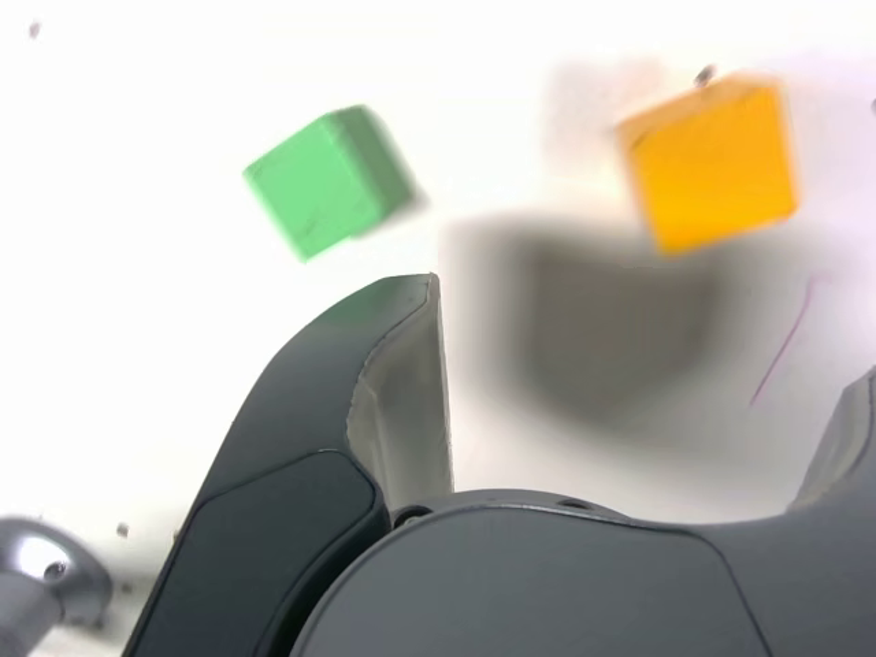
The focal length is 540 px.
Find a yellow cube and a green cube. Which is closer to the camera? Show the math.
Yellow cube: at (706, 153), depth ≈ 15.7 cm
Green cube: at (330, 184), depth ≈ 18.5 cm
Depths: 15.7 < 18.5
Closer: yellow cube
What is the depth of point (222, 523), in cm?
6.6
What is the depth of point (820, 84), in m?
0.177
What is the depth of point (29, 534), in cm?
37.6
